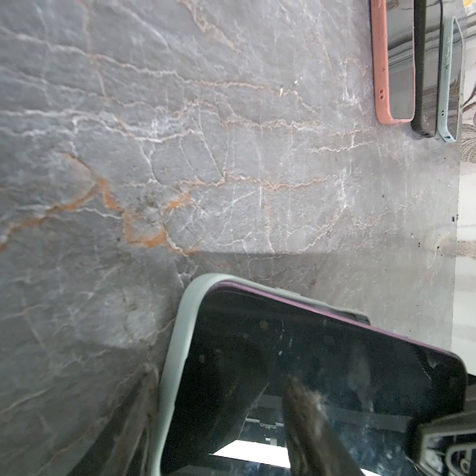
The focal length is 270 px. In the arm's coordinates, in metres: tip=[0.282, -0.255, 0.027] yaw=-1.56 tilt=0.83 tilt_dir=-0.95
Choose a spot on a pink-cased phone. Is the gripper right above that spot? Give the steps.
Pink-cased phone: pixel (379, 27)
Where the gripper would land: (208, 382)
Error right in the image ≈ 0.178 m
Error up in the image ≈ 0.201 m
Image right, in the arm's axes = (cos(yaw), sin(yaw)) = (cos(-1.56), sin(-1.56)) = (0.011, -1.000)
Image up, in the arm's axes = (-sin(yaw), cos(yaw)) = (1.000, 0.011)
Move = error right × image right + error up × image up = 0.178 × (0.011, -1.000) + 0.201 × (1.000, 0.011) = (0.203, -0.176) m
New position = tip + move = (0.282, -0.255) + (0.203, -0.176) = (0.485, -0.431) m
Distance to move = √(0.203² + (-0.176)²) = 0.269 m
Lined up (within 0.02 m)? 0.269 ≥ 0.02, so no
